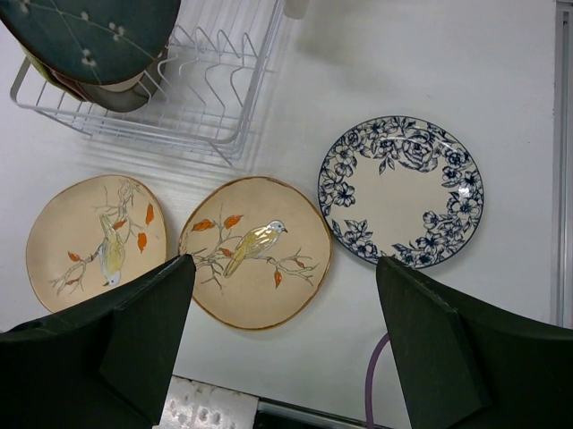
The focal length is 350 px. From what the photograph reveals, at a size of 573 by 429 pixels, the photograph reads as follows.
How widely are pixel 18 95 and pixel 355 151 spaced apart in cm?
56.0

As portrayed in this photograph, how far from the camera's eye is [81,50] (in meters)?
0.322

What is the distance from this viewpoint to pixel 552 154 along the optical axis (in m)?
0.489

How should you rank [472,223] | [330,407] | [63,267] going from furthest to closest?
[63,267] > [472,223] > [330,407]

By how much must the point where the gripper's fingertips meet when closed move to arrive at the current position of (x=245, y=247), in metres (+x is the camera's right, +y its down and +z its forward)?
(-0.051, 0.025, 0.328)

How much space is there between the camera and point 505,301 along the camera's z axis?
17.44 inches

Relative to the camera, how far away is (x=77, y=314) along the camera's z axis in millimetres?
83

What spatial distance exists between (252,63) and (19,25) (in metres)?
0.325

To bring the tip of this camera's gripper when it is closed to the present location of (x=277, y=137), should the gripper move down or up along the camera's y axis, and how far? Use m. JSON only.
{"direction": "up", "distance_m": 0.134}

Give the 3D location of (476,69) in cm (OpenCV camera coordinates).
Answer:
(29.4, -21.9, 53.1)

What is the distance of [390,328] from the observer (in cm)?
12.8

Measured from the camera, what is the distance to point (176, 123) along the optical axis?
1.785ft

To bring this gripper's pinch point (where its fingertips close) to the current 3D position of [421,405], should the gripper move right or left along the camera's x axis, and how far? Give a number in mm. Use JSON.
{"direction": "right", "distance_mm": 39}

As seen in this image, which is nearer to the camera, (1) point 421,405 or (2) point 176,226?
(1) point 421,405

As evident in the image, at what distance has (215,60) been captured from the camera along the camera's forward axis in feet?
1.861

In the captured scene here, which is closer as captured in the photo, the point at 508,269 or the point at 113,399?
the point at 113,399

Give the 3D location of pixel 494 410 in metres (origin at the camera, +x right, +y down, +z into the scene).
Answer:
(0.040, 0.038, 0.067)

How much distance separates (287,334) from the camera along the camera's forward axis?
453 mm

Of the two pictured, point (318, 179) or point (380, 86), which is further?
point (380, 86)

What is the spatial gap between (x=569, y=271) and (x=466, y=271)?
133 mm

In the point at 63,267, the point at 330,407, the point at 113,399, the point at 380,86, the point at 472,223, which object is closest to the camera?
the point at 113,399

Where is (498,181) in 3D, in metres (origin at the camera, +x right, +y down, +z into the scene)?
(0.297, -0.043, 0.483)

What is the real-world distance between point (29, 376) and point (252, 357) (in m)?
0.424

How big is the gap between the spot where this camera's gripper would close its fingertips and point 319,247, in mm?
319

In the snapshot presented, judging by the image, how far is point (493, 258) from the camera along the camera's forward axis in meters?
0.457

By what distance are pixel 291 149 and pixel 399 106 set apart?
174 mm

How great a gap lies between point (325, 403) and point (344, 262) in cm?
17.5
